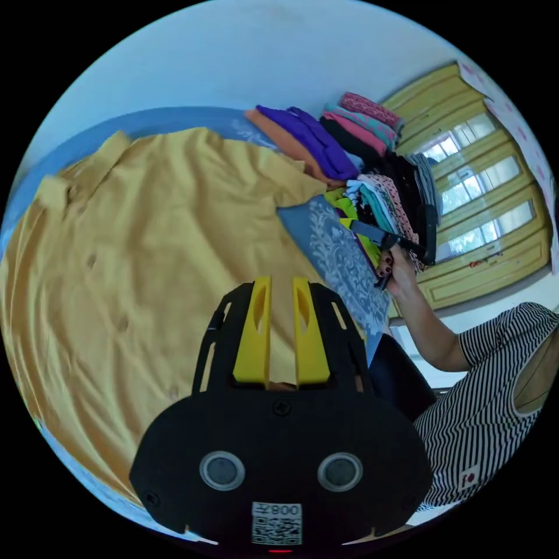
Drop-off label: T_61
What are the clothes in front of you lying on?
They are lying on a blue patterned cloth that looks like a bedspread.
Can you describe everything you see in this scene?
A yellow garment is spread out on a blue patterned cloth, with piles of folded clothes in many colours beyond it. On the right, a person in a striped top is holding a black device near the piles, with a yellow panelled structure behind. My black gripper with yellow fingers is in the foreground.
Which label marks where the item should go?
T_61
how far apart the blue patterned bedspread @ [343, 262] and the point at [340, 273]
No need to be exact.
5 cm
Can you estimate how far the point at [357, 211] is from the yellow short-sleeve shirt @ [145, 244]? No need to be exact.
67 cm
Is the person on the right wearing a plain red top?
No, the person's top has black and white stripes.
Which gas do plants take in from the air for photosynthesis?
Carbon dioxide
